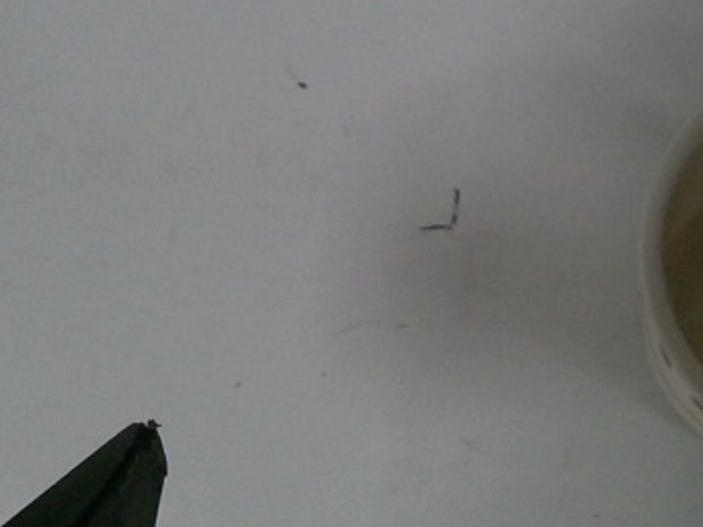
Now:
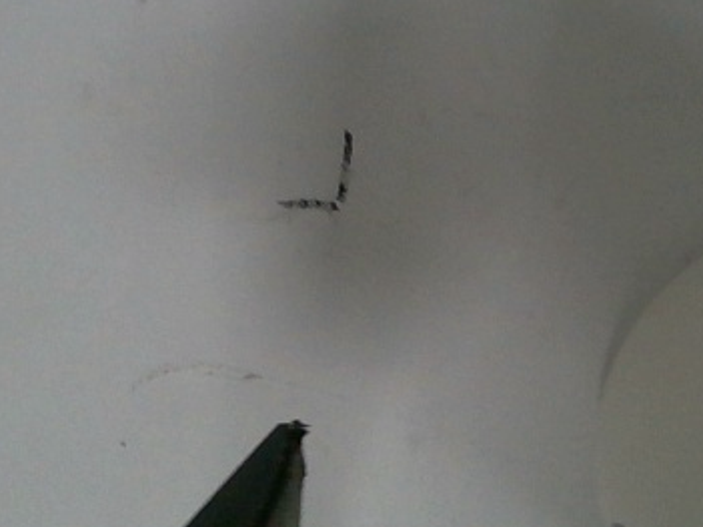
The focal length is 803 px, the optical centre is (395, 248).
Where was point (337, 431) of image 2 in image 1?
[453, 355]
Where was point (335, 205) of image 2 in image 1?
[450, 226]
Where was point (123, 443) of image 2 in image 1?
[324, 371]
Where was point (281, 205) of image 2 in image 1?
[420, 229]
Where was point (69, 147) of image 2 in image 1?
[305, 208]
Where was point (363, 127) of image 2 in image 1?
[465, 187]
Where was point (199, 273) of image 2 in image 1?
[374, 269]
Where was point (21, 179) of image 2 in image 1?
[277, 226]
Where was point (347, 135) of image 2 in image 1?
[456, 190]
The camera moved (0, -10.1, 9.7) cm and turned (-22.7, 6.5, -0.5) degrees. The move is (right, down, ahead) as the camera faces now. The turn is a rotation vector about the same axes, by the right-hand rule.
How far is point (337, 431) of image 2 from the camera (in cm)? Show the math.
Match in image 1: (453, 355)
Lens distortion: small
Without the rotation = (453, 355) rotated by (22.7, -6.5, 0.5) degrees = (361, 31)
Shift in y = 31 - 431 = -400 px
Pixels from centre = 31 - 248 = -217 px
Depth = (focal length × move down - pixels from centre × move ahead) / shift = (803 × (-10.1) - (-217) × 9.7) / (-400) = (-8110.3 - (-2104.9)) / (-400) = -6005.4 / (-400) = 15.0 cm
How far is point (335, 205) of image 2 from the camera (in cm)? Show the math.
Match in image 1: (450, 226)
Lens distortion: small
Without the rotation = (450, 226) rotated by (22.7, -6.5, 0.5) degrees = (360, -114)
Shift in y = -114 - 205 = -319 px
Pixels from centre = -114 - 248 = -362 px
Depth = (focal length × move down - pixels from centre × move ahead) / shift = (803 × (-10.1) - (-362) × 9.7) / (-319) = (-8110.3 - (-3511.4)) / (-319) = -4598.9 / (-319) = 14.4 cm
